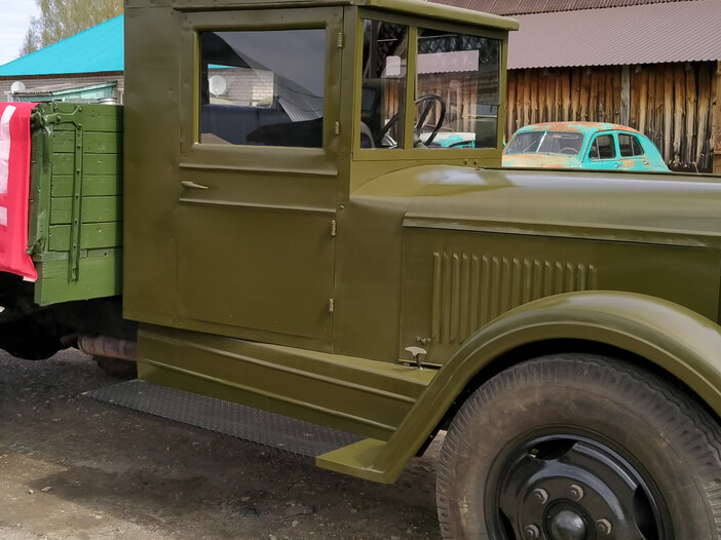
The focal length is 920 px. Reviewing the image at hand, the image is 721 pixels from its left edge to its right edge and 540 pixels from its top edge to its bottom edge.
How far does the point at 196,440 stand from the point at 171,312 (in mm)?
1172

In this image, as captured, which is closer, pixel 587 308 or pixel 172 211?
pixel 587 308

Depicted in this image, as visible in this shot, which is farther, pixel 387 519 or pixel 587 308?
pixel 387 519

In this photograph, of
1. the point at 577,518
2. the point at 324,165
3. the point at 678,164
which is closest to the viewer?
the point at 577,518

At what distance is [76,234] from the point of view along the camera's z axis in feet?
13.0

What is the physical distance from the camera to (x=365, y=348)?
3580mm

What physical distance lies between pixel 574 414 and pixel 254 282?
4.88 feet

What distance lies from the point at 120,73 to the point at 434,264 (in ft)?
57.8

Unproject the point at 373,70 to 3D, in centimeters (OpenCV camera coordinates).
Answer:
(5, -76, 348)

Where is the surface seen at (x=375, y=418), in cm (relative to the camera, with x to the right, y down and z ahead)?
(5, 56, 351)

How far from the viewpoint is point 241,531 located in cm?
381

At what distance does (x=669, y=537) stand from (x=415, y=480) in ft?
6.15

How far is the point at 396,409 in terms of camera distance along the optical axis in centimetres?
345

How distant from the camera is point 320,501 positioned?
13.6ft

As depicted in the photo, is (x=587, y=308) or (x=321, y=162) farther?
(x=321, y=162)

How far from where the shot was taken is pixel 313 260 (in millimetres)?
3605

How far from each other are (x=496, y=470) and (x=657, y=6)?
16.6 m

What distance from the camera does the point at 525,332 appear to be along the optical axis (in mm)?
2862

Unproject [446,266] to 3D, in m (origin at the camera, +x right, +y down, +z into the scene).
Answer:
(0.31, -0.01, 3.40)

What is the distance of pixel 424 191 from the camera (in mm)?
3523

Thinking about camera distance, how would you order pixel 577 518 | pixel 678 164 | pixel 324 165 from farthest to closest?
1. pixel 678 164
2. pixel 324 165
3. pixel 577 518

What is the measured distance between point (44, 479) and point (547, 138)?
877 cm

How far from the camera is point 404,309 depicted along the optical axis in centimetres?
349
